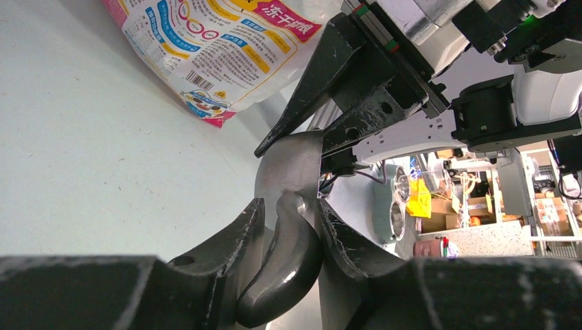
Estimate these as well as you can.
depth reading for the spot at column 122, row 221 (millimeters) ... 371
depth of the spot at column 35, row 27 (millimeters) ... 332
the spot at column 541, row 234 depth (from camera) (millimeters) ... 3416
